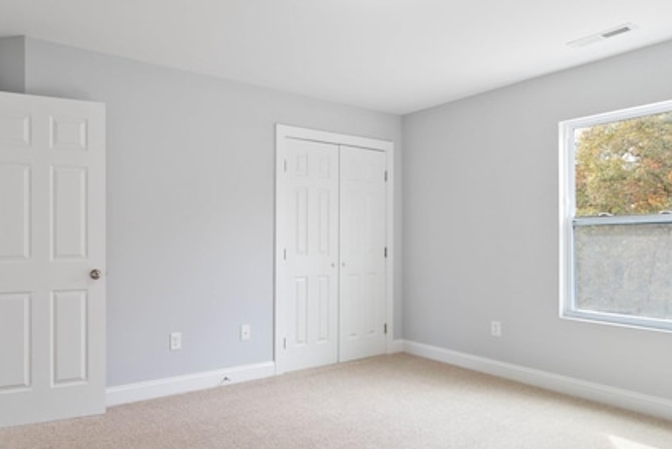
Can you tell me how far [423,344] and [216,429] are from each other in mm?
2688

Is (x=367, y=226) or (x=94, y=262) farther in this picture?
(x=367, y=226)

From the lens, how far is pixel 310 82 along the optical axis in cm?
413

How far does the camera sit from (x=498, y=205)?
4450 mm

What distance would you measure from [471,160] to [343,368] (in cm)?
222

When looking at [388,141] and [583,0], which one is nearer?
[583,0]

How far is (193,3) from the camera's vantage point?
270 centimetres

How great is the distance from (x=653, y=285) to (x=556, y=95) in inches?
61.4

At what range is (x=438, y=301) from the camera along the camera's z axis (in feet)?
16.1

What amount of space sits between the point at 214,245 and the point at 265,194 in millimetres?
664

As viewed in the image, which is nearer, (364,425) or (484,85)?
(364,425)

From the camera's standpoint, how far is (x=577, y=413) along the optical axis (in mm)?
3484

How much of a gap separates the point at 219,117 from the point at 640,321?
3.42 meters

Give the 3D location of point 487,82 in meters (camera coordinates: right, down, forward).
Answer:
(1.21, -1.16, 4.29)

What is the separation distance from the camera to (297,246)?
4.36 m

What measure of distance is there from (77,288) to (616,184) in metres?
3.84

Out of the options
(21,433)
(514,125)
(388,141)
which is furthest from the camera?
(388,141)

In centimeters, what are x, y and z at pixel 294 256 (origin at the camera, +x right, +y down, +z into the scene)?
(-39, 29, 432)

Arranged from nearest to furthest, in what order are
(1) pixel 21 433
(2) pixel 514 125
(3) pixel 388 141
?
1. (1) pixel 21 433
2. (2) pixel 514 125
3. (3) pixel 388 141

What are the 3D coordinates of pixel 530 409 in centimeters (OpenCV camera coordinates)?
(132, 129, 351)

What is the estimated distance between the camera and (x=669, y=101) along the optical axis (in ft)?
11.6

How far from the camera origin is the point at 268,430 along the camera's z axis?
113 inches

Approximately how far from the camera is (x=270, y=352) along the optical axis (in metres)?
4.10
